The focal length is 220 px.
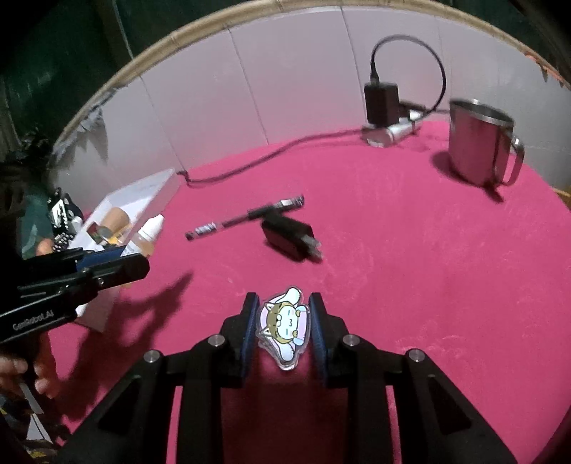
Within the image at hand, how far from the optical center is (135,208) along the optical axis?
1.259 ft

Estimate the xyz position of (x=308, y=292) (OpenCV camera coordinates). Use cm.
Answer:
(1.9, 3.9, 16.4)

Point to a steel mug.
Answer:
[478,142]

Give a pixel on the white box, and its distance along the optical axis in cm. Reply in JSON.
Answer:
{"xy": [142, 194], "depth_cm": 39.7}

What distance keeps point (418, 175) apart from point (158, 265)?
1.097 ft

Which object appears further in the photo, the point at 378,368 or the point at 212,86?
the point at 212,86

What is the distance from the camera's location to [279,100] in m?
0.334

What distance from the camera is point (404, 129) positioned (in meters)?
0.273

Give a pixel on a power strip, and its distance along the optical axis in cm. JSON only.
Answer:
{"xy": [380, 136], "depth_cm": 27.6}

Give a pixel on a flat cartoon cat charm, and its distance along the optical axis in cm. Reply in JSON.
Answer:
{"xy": [283, 321], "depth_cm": 10.7}

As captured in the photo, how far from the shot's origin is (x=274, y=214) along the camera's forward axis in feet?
0.636

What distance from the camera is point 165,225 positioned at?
0.981 feet

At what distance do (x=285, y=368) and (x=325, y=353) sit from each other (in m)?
0.042

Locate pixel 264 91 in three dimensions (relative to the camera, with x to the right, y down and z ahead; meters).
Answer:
(-0.034, -0.263, 0.322)

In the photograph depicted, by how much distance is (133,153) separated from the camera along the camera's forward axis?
1.282 feet

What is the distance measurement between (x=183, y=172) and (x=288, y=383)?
42.5 centimetres

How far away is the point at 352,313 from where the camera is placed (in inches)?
5.57

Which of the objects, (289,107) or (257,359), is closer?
(257,359)

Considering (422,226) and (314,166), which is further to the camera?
(314,166)

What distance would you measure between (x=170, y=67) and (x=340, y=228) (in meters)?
0.411

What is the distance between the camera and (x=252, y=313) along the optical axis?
100 millimetres
